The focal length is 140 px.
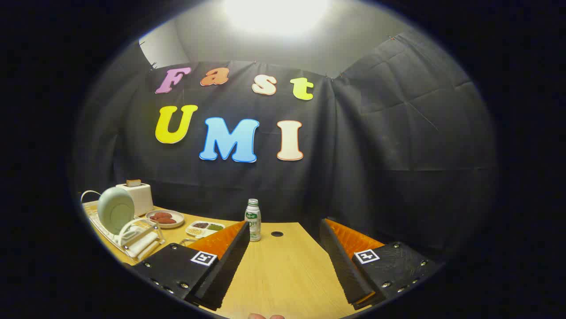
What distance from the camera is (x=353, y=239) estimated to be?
3.66 inches

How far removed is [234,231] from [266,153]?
2.560 ft

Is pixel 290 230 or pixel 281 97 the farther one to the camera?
pixel 281 97

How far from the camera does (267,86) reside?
0.96 m

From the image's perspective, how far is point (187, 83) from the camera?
29.87 inches

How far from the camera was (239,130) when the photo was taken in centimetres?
84.4

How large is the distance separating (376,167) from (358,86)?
28.40 inches

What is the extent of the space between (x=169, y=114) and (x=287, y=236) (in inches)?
44.36

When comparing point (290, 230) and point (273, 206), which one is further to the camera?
point (273, 206)

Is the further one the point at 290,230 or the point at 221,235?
the point at 290,230

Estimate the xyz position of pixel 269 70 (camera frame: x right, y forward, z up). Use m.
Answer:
(-0.153, 0.982, 0.926)

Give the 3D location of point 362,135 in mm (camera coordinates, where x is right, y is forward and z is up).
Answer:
(487, 831, 218)

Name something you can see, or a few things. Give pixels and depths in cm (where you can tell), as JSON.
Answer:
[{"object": "white toaster", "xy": [139, 197]}, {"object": "divided tray", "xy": [204, 228], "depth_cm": 48.1}, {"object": "white wire dish rack", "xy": [133, 239]}, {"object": "plate", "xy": [116, 209]}, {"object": "wooden table", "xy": [283, 265], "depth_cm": 31.7}, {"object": "small white bottle", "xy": [252, 220], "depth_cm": 48.1}]

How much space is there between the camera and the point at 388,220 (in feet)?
1.88

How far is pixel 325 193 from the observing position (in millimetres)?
925

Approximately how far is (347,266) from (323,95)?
50.88 inches

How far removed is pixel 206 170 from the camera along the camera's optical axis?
0.76 m

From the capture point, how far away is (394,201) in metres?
0.57
